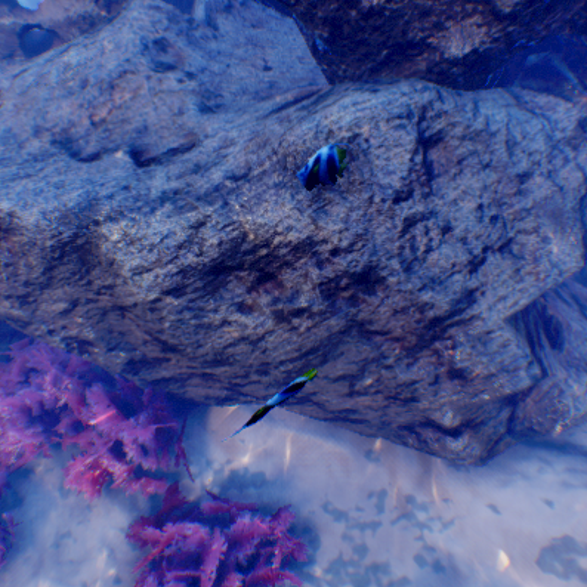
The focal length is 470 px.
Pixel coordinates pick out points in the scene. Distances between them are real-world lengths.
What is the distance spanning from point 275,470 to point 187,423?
1.19 metres

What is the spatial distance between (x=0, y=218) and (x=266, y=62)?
10.7 feet

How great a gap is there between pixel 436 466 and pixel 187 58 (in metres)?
5.19

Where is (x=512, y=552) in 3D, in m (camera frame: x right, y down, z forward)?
(1.91, 2.24, 4.63)

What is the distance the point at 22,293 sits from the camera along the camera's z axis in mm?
4444

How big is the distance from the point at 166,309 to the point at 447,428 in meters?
3.07

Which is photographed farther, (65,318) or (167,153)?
(65,318)

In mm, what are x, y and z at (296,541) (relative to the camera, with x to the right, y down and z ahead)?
(9, 2395, 5026)

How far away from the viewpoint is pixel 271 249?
3.85m

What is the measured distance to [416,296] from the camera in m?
4.23

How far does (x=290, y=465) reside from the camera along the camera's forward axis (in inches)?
223

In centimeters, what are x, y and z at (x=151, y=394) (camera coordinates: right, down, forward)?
(-173, 118, 583)

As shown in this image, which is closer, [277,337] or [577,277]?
[277,337]

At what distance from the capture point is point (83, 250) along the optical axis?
13.3 feet

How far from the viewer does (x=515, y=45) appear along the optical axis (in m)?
3.88

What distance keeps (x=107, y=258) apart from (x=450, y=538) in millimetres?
4117

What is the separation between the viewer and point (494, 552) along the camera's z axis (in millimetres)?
4690

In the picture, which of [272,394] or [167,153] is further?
[272,394]

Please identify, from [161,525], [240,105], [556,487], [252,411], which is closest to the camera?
[240,105]

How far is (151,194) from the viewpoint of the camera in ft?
12.5

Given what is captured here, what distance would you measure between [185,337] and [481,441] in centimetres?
322

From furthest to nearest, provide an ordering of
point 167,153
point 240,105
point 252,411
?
point 252,411
point 240,105
point 167,153

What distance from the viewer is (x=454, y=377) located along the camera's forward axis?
480cm
